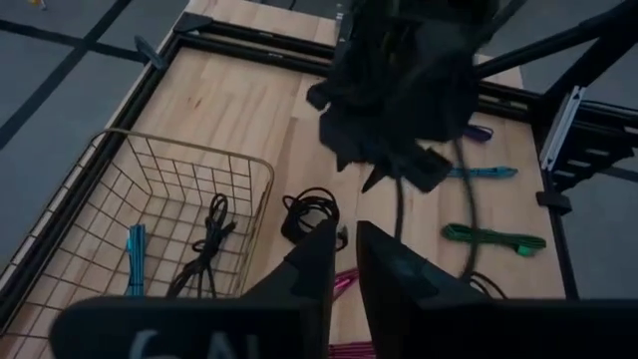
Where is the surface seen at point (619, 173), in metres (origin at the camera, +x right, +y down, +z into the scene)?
(1.696, -0.054, 1.813)

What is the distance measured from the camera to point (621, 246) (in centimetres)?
156.9

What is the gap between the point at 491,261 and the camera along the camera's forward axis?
19.51 inches

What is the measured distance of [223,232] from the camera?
45.4 cm

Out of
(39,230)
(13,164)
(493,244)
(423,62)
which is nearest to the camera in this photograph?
(423,62)

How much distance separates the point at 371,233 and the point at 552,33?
10.053 ft

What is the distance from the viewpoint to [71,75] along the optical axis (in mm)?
1667

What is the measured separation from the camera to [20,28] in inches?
70.30

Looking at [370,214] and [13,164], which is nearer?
[370,214]

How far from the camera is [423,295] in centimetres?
6.1

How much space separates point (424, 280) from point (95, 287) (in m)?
0.47

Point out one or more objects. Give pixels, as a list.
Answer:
- black cable [204,244]

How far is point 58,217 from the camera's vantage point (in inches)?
17.03

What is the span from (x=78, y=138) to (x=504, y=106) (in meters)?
1.72

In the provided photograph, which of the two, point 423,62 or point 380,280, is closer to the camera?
point 380,280

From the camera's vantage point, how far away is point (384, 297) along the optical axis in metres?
0.08

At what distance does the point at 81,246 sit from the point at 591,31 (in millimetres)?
798

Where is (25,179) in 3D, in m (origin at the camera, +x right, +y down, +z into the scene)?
(-1.251, -0.011, 1.350)
